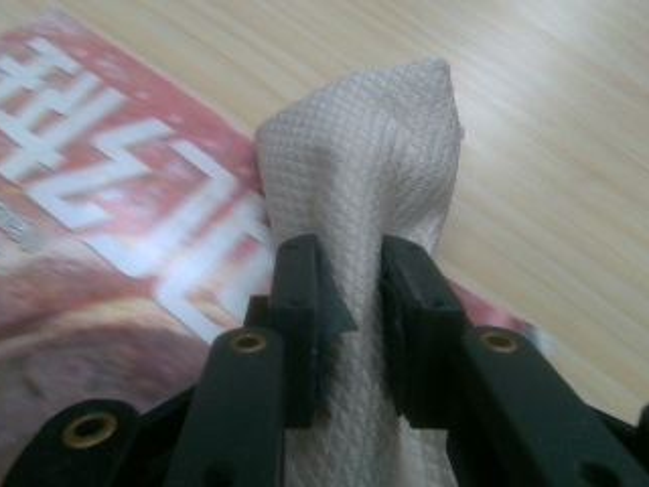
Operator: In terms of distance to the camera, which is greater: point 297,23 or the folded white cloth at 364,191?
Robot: point 297,23
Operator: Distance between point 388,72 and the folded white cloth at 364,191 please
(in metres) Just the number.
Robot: 0.036
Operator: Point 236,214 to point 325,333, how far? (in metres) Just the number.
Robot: 0.054
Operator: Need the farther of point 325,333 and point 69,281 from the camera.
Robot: point 69,281
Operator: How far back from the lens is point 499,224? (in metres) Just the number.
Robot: 0.147
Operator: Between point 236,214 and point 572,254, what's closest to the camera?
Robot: point 236,214
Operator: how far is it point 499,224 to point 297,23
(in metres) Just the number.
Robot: 0.108
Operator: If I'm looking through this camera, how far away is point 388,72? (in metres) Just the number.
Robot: 0.109
